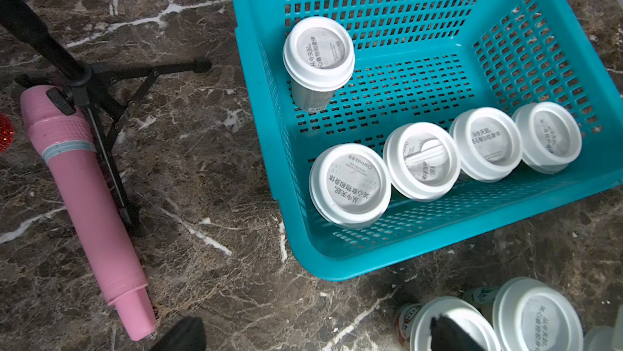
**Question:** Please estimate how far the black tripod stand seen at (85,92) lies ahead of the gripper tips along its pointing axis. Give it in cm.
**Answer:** Estimated 16 centimetres.

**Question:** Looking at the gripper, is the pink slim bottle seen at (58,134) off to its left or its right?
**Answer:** Left!

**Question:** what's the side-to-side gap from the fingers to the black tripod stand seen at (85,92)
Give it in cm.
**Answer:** Approximately 19 centimetres left.

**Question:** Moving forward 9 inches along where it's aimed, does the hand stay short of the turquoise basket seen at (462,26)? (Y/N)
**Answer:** Y

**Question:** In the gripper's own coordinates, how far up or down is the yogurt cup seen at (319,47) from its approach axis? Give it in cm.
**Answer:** The gripper should go 8 centimetres up.

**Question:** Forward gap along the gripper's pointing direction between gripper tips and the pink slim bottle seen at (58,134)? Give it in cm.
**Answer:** The pink slim bottle seen at (58,134): 16 centimetres.

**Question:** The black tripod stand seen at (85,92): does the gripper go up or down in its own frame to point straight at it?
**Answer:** Go up.

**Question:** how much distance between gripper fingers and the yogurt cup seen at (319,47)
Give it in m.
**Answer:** 0.23 metres in a straight line.

